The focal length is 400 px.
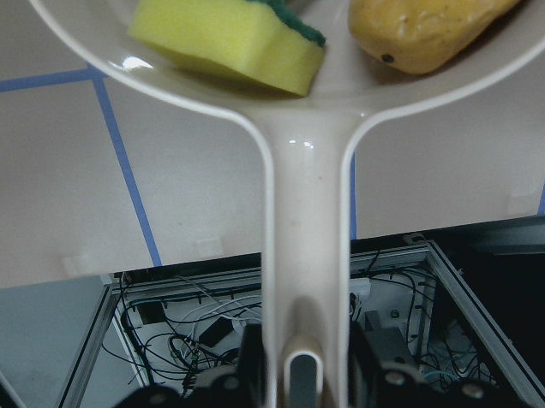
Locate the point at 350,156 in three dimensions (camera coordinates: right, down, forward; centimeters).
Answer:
(2.6, -1.6, 13.2)

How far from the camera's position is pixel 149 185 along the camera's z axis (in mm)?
426

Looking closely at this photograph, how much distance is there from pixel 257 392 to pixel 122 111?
33.4 cm

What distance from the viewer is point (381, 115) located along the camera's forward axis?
0.128 metres

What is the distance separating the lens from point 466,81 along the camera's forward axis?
0.434 feet

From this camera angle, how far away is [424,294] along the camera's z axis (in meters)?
1.431

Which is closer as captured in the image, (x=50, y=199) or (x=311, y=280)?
(x=311, y=280)

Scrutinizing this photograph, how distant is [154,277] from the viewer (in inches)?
52.58

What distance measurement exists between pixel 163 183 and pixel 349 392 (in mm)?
334

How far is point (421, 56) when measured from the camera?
0.496 ft

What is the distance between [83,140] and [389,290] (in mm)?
1234

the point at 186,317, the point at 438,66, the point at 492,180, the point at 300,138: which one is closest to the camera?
the point at 300,138

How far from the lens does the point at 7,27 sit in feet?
1.122

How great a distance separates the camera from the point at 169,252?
0.468 m

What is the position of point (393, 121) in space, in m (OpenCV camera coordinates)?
(0.127, -0.086, 0.417)

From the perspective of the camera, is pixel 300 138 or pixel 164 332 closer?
pixel 300 138

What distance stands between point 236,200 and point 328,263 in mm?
315

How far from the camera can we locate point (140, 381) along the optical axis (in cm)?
150.7

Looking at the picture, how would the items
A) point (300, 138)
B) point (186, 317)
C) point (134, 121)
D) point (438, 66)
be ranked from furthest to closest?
point (186, 317), point (134, 121), point (438, 66), point (300, 138)

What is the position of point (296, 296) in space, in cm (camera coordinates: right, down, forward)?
(0.8, 3.2, 13.6)

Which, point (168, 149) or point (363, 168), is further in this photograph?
point (363, 168)

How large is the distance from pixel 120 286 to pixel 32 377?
27.14 inches

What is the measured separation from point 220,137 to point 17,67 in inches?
7.58
